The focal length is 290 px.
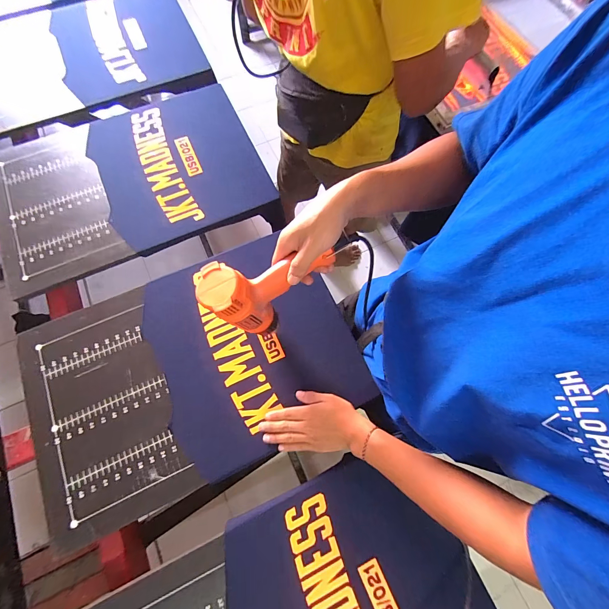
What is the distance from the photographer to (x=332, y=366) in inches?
22.46

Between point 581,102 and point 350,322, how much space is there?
536 mm

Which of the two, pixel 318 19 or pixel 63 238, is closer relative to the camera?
pixel 318 19

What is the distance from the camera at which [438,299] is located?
1.060 ft

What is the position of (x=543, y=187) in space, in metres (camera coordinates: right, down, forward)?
(0.179, -0.088, 0.219)

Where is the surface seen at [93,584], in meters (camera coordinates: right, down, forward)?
(-0.394, 0.523, 0.547)

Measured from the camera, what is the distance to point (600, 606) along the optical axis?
21.8 cm

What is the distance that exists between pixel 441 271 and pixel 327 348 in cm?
32.0

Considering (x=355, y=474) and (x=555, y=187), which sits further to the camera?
(x=355, y=474)

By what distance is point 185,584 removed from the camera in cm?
45.9

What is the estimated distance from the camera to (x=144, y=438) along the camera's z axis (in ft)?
1.714

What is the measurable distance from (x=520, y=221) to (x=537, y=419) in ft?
0.499

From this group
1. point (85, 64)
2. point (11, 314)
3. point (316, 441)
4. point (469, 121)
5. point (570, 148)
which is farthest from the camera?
point (85, 64)

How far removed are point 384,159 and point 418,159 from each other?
0.456m

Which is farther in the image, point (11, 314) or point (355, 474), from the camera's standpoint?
point (11, 314)

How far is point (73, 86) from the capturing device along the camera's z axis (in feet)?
2.604

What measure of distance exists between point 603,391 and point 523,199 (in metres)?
0.147

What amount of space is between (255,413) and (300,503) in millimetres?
166

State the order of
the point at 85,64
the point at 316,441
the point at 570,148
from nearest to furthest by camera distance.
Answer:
the point at 570,148 < the point at 316,441 < the point at 85,64

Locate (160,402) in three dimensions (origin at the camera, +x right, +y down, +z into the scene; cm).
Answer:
(-26.5, 18.2, 54.0)

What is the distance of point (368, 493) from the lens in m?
0.507

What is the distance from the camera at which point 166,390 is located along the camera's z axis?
0.548 metres

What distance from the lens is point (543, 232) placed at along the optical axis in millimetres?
217
